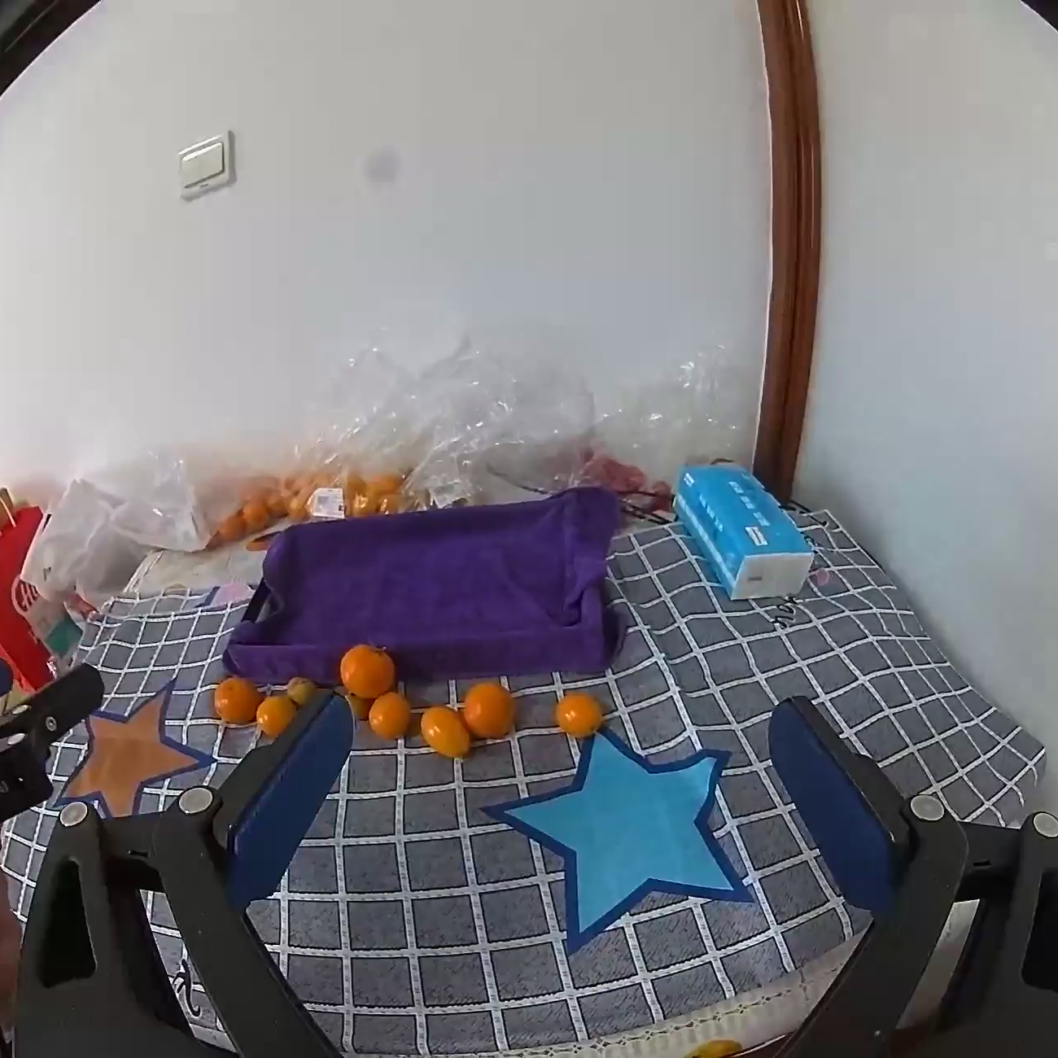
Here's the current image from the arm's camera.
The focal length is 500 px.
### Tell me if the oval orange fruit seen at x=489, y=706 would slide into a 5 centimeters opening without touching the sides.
Yes

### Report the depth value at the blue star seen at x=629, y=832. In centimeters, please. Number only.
28.0

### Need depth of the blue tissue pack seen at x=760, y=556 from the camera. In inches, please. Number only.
16.7

